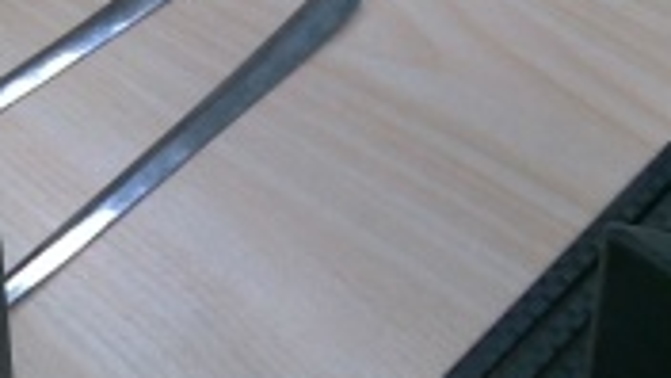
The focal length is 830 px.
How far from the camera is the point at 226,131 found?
0.18m

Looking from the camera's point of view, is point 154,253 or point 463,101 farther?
point 463,101

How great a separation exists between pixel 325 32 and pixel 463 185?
49mm

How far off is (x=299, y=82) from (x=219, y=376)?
7.1 cm

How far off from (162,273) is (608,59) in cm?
11.1

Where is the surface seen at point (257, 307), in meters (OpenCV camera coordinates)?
(-0.015, 0.022, 0.154)

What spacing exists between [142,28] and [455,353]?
0.10 meters

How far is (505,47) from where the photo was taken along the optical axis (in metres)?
0.20

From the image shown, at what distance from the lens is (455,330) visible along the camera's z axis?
155 millimetres

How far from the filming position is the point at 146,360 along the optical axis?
5.76 inches

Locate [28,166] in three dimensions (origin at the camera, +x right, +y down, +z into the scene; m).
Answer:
(-0.064, -0.005, 0.168)

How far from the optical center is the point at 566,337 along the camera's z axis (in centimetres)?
15.3

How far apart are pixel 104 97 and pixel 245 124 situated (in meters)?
0.03

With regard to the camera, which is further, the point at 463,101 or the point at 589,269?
the point at 463,101

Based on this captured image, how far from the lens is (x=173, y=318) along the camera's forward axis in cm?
15.1

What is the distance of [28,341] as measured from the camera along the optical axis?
0.15 meters

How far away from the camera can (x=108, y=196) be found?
16.5 centimetres

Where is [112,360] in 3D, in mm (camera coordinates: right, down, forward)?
(-41, 31, 146)

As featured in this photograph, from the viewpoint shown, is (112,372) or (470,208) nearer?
(112,372)

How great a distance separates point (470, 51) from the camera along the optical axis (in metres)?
0.19

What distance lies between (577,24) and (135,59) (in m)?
0.10
